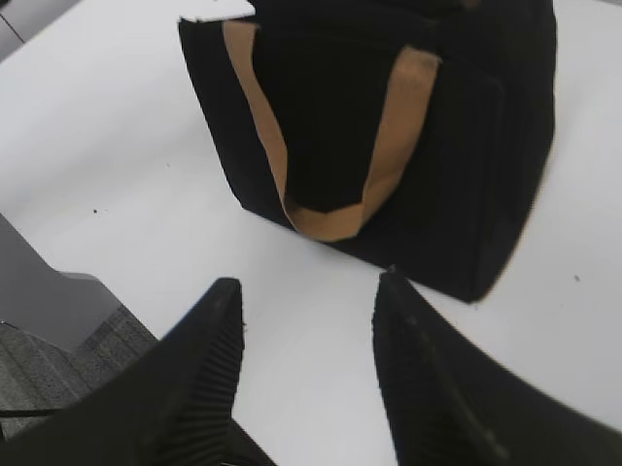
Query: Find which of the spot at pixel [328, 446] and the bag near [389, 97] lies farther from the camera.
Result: That would be the spot at pixel [328, 446].
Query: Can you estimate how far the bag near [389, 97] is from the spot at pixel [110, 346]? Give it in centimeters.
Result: Around 133.9 cm, point to point.
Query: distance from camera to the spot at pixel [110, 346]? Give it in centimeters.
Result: The spot at pixel [110, 346] sits about 138.1 cm away.
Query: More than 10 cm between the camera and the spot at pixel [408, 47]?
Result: Yes.
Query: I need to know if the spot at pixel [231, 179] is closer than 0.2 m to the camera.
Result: No.
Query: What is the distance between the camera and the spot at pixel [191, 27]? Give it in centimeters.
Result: It's about 35.2 cm away.
